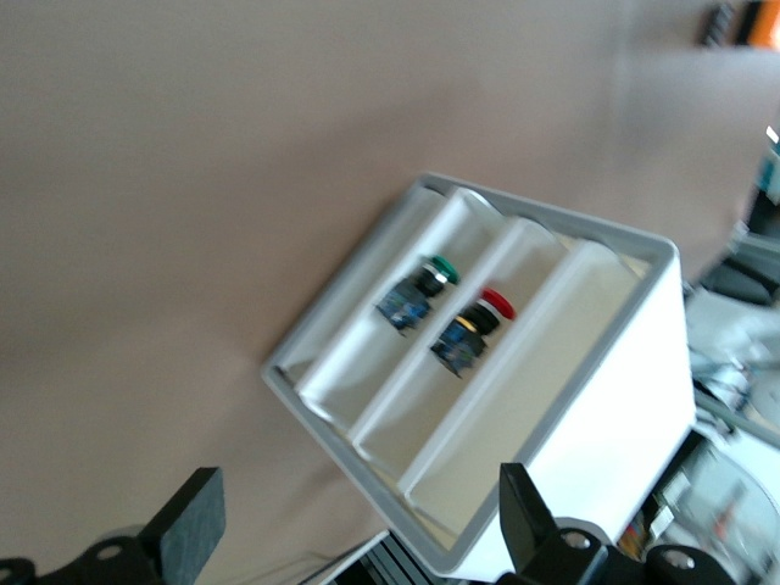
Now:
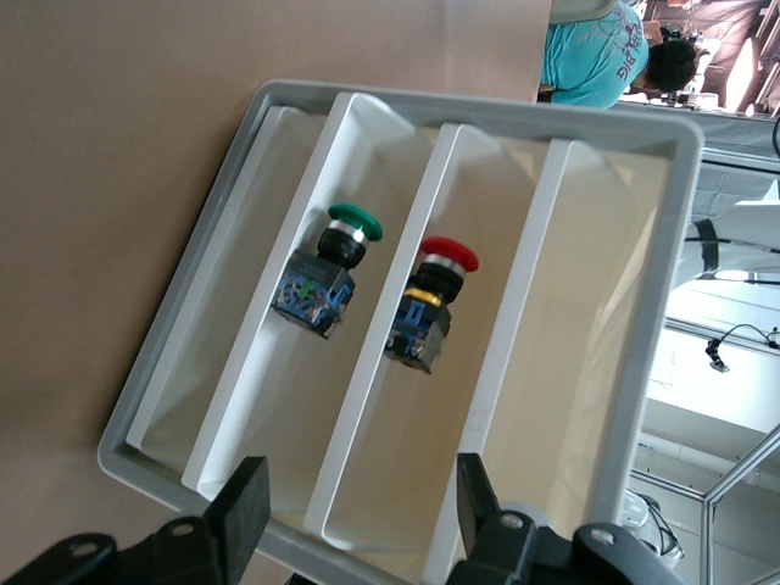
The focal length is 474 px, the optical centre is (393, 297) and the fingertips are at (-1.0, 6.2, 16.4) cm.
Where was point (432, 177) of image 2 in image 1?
[494, 251]
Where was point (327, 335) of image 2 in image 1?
[405, 334]
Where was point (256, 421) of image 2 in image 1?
[352, 376]
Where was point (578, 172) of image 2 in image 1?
[595, 264]
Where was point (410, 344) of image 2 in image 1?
[445, 350]
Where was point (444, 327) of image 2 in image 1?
[475, 349]
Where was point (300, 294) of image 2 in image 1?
[392, 303]
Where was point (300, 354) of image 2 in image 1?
[388, 343]
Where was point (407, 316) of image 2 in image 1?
[450, 332]
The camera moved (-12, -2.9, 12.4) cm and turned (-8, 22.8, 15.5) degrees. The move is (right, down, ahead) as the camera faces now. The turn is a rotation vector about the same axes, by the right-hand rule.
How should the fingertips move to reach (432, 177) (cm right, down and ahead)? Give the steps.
Same point in image 1: (494, 251)
Lens distortion: small
With the camera's turn undone = (494, 251) rotated by (8, -22.8, -15.5) degrees = (279, 182)
Shift in x = 279 − 432 = -153 px
Pixels from centre = 279 − 393 = -114 px
Depth = (focal length × move right − pixels from centre × move ahead) ÷ shift = (474 × (-12) − (-114) × 12.4) ÷ (-153) = (-5688 − (-1413.6)) ÷ (-153) = -4274.4 ÷ (-153) = 27.9 cm
Right of the camera = (x − centre x) × depth ÷ focal length = (432 − 393) × 27.9 ÷ 474 = 2.3 cm
Down from the camera = (y − centre y) × depth ÷ focal length = (177 − 297) × 27.9 ÷ 474 = -7.1 cm
Offset = (right, down, depth) − fingertips = (2.3, -7.1, 27.9) − (-1.0, 6.2, 16.4) = (3.3, -13.3, 11.5) cm
If I closed now, would that point be between the fingertips? no
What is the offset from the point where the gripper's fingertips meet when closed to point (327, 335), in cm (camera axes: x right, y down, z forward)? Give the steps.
Same point in image 1: (405, 334)
Lens distortion: small
With the camera's turn undone = (405, 334) rotated by (8, -22.8, -15.5) degrees = (211, 290)
Shift in x = 211 − 327 = -116 px
Pixels from centre = 211 − 393 = -182 px
Depth = (focal length × move right − pixels from centre × move ahead) ÷ shift = (474 × (-12) − (-182) × 12.4) ÷ (-116) = (-5688 − (-2256.8)) ÷ (-116) = -3431.2 ÷ (-116) = 29.6 cm
Right of the camera = (x − centre x) × depth ÷ focal length = (327 − 393) × 29.6 ÷ 474 = -4.1 cm
Down from the camera = (y − centre y) × depth ÷ focal length = (335 − 297) × 29.6 ÷ 474 = 2.4 cm
Offset = (right, down, depth) − fingertips = (-4.1, 2.4, 29.6) − (-1.0, 6.2, 16.4) = (-3.1, -3.8, 13.2) cm
If I closed now, would that point be between the fingertips? no
